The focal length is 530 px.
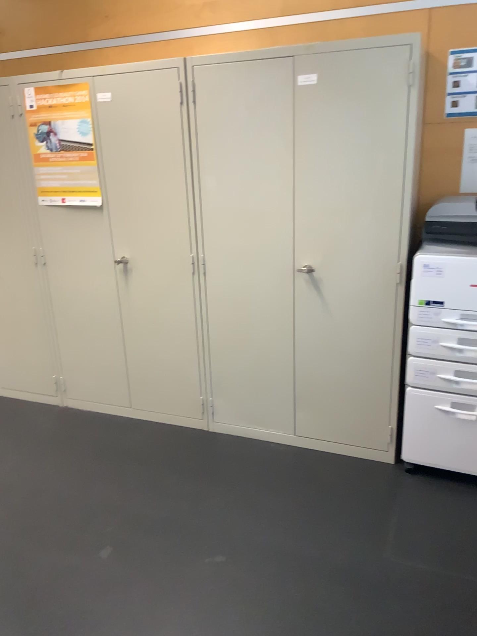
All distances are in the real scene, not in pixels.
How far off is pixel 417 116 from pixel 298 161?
1.69 feet

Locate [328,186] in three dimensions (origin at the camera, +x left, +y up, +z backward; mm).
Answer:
(-396, 546, -2314)

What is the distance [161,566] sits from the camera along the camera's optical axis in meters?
1.99

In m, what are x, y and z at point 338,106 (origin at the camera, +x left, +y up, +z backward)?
(-0.42, 0.85, -2.20)

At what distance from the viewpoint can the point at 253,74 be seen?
2.29m

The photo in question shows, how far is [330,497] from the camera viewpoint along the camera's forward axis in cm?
235

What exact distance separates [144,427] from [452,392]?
5.45 ft

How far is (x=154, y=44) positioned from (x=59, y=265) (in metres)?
1.34

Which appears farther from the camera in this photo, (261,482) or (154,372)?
(154,372)

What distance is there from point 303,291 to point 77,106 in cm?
145

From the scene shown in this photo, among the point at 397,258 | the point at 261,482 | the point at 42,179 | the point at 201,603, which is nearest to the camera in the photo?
the point at 201,603

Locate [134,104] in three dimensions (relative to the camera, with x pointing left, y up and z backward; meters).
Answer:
(0.50, 0.99, -2.54)

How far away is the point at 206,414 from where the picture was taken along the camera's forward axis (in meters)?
2.92

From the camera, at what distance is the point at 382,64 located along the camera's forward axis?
2098mm

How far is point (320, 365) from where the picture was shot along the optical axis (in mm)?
2582

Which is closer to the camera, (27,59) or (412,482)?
(412,482)

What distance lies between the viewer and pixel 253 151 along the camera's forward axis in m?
2.39

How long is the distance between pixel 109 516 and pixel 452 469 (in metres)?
1.54

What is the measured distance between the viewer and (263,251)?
8.27 feet

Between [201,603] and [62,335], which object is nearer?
[201,603]

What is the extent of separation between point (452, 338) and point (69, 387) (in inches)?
87.4

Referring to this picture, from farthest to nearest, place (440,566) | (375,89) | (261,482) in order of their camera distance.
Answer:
(261,482), (375,89), (440,566)

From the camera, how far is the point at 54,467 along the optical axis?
8.71 feet
